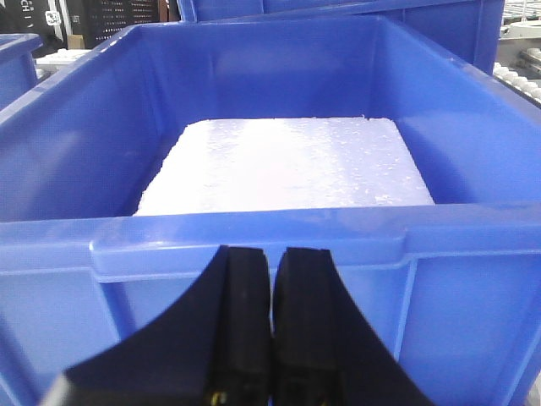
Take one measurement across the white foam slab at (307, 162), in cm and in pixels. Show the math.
Real size ≈ 24.0 cm
Opposite edges: (160, 168), (412, 159)
Size in the image = √((412 − 160)² + (168 − 159)²) = 252 px
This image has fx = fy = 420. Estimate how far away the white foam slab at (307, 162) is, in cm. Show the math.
Depth = focal length × real size / size in the image = 420 × 24.0 / 252 = 40.0 cm
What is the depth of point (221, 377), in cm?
7.8
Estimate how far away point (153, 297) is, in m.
0.187
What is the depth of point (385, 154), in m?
0.405
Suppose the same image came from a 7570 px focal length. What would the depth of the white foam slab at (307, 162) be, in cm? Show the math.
Depth = focal length × real size / size in the image = 7570 × 24.0 / 252 = 721.0 cm
